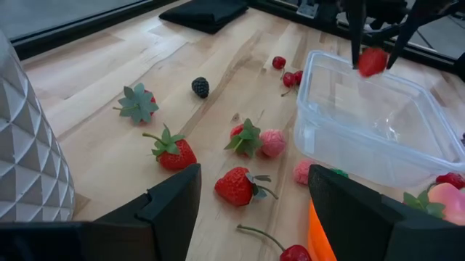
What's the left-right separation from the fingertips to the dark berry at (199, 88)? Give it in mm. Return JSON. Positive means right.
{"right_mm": -57}

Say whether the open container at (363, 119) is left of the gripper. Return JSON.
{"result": false}

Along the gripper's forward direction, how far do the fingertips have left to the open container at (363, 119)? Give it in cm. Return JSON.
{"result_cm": 23.8}

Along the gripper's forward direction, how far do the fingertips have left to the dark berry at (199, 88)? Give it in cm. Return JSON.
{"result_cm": 21.3}

